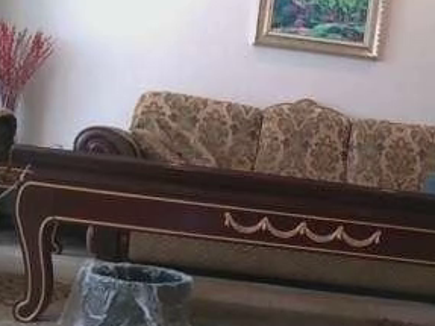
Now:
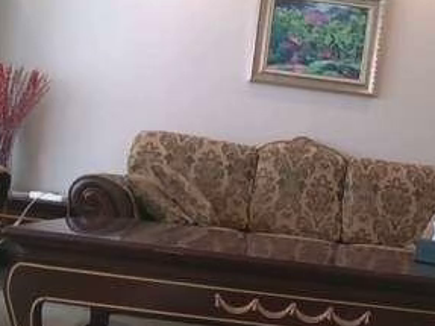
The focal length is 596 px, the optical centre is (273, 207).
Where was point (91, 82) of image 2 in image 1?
[95, 45]
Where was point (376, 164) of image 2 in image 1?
[381, 124]
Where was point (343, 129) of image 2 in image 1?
[347, 92]
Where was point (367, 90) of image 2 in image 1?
[371, 53]
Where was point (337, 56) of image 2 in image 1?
[341, 19]
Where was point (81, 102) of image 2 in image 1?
[84, 65]
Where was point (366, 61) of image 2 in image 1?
[370, 24]
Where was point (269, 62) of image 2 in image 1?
[272, 25]
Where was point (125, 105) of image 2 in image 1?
[128, 68]
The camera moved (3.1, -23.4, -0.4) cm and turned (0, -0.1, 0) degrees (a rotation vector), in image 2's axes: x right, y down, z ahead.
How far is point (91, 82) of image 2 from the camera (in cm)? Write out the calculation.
Match in image 1: (95, 45)
Lens distortion: small
Without the rotation = (95, 45) rotated by (0, 0.1, 0) degrees = (96, 45)
Shift in y = 45 - 82 = -37 px
Pixels from centre = 45 - 207 = -162 px
Depth = (focal length · move down - pixels from centre · move ahead) / shift = (596 · (-23.4) - (-162) · (-0.4)) / (-37) = (-13946.4 - 64.8) / (-37) = -14011.2 / (-37) = 378.7 cm
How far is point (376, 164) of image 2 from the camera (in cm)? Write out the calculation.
Match in image 1: (381, 124)
Lens distortion: small
Without the rotation = (381, 124) rotated by (0, 0.1, 0) degrees = (382, 124)
Shift in y = 124 - 164 = -40 px
Pixels from centre = 124 - 207 = -83 px
Depth = (focal length · move down - pixels from centre · move ahead) / shift = (596 · (-23.4) - (-83) · (-0.4)) / (-40) = (-13946.4 - 33.2) / (-40) = -13979.6 / (-40) = 349.5 cm
